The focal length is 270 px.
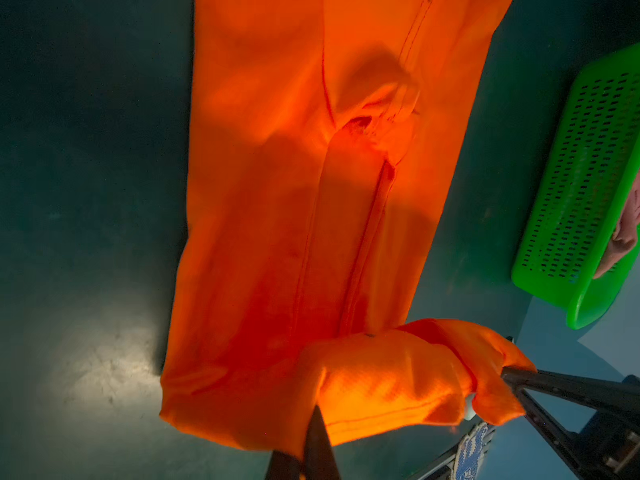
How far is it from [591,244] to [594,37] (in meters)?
0.29

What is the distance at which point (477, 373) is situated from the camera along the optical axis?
0.18m

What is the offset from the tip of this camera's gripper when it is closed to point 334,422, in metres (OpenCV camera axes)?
(0.014, 0.021, 0.026)

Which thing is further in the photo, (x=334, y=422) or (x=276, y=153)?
(x=276, y=153)

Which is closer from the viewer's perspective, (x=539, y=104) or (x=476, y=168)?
(x=476, y=168)

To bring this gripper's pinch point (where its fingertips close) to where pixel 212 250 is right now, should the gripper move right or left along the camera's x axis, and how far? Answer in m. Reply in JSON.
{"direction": "left", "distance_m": 0.060}

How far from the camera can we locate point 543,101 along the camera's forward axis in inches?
15.67

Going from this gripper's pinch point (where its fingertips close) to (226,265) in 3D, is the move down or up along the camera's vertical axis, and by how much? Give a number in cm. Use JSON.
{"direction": "up", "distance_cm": 4.0}

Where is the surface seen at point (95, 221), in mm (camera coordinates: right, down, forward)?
(-120, -9, 133)

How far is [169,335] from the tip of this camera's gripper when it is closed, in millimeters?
107

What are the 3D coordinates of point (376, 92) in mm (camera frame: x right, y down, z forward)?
(36, -89, 184)

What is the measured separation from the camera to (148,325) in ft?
0.52

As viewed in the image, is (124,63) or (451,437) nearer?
(124,63)

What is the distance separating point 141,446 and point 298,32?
0.898 feet

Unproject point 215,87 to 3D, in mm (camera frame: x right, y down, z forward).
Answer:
(-58, -77, 146)

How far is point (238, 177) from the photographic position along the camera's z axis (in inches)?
6.41

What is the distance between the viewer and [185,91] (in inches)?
5.76

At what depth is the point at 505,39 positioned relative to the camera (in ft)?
1.03

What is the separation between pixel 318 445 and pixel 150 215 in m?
0.14

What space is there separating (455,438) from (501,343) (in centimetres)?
45.5

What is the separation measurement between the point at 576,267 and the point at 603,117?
0.594ft

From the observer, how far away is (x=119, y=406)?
157mm

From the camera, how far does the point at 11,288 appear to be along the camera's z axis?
4.65 inches

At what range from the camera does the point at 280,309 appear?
0.20 metres

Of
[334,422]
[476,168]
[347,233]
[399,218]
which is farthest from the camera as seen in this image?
[476,168]

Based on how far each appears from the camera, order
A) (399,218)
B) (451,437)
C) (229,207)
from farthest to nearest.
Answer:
(451,437) > (399,218) > (229,207)

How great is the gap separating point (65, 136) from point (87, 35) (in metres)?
0.04
